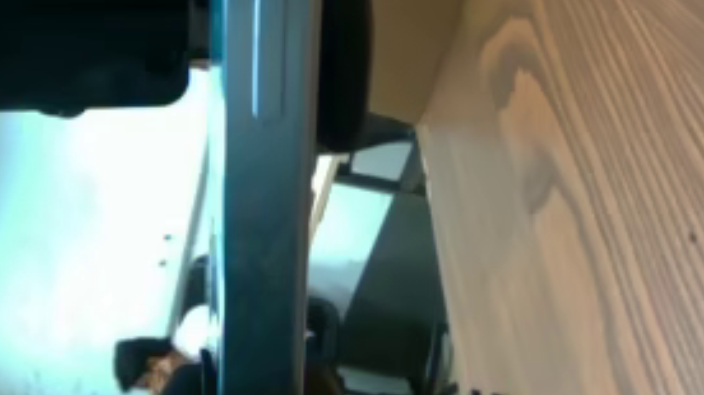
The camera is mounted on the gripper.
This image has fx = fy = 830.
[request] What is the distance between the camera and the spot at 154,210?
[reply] 300.0 cm
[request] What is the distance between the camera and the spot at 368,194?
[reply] 277.3 cm
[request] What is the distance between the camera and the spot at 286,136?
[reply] 6.7 cm
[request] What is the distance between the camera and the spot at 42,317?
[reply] 325.5 cm
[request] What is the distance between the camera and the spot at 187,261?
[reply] 311.1 cm
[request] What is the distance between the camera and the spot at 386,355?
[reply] 305.1 cm
